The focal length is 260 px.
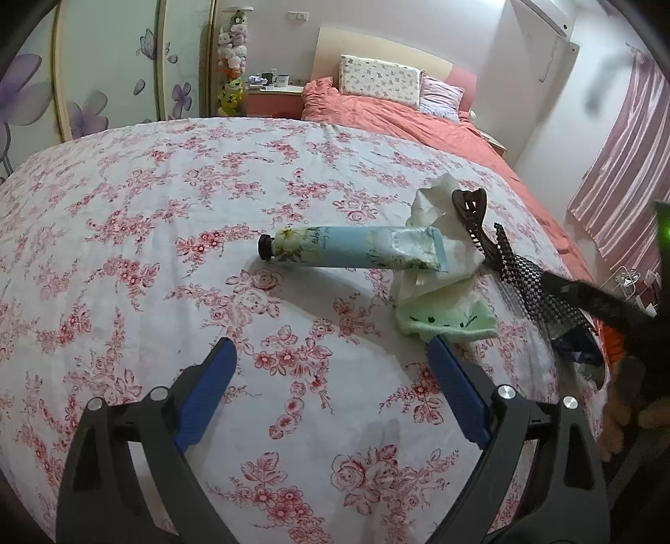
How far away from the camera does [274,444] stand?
3.93 inches

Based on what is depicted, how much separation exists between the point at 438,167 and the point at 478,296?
231 millimetres

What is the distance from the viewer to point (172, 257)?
0.503 feet

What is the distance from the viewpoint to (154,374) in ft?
0.343

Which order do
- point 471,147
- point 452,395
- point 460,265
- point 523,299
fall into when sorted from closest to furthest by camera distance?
point 452,395, point 460,265, point 523,299, point 471,147

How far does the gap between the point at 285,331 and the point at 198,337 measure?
1.96 inches

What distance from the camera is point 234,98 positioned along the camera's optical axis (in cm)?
155.2

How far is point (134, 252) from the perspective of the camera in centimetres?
14.8

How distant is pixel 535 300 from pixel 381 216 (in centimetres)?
16.8

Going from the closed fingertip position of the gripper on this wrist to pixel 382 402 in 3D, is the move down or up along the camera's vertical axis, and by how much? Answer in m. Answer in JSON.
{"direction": "down", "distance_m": 0.034}

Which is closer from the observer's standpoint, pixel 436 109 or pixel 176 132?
pixel 176 132

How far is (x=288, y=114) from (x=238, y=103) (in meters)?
0.448

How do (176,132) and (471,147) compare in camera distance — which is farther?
(471,147)

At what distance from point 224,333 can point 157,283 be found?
0.061m

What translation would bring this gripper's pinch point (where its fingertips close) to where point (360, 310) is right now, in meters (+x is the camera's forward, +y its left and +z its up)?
(0.027, -0.017, 0.012)

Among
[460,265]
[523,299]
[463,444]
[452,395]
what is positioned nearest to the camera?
[452,395]

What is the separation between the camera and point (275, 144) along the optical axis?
0.281 metres

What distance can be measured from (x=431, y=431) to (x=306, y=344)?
8.7cm

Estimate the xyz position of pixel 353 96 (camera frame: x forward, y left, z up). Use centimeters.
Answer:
(152.2, -14.0, 127.0)

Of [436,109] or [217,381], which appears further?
[436,109]

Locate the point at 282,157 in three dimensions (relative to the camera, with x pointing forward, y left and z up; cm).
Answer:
(26.1, 5.6, 12.8)

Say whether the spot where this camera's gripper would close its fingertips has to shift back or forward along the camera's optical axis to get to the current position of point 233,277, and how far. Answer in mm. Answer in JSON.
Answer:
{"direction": "forward", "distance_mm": 24}

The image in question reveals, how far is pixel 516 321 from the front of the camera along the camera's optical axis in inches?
7.01

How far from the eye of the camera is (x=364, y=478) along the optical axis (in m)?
0.095

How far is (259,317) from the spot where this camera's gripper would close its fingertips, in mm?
44

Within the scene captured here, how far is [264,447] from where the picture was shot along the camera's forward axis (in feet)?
0.321

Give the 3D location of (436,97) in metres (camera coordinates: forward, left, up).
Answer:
(1.648, -0.855, 1.463)
